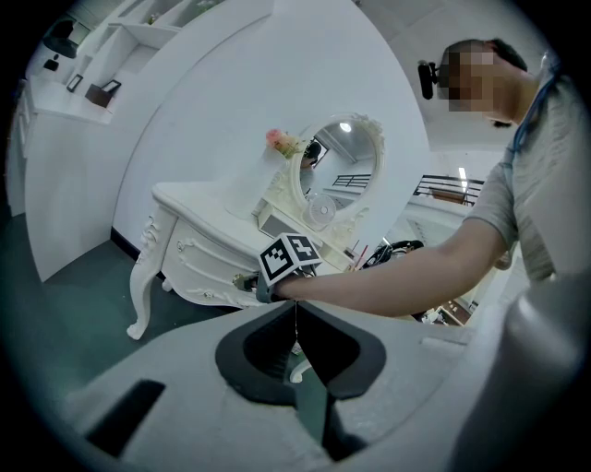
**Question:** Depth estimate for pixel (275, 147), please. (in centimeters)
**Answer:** Around 36.6 centimeters.

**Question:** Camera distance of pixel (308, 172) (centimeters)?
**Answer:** Around 72.0 centimeters.

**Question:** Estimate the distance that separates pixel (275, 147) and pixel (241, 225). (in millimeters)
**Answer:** Around 247 millimeters.

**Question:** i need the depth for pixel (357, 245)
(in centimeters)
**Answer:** Around 92.3 centimeters.

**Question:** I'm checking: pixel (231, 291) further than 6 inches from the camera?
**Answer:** Yes.

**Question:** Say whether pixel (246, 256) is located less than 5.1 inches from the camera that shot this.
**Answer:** No.

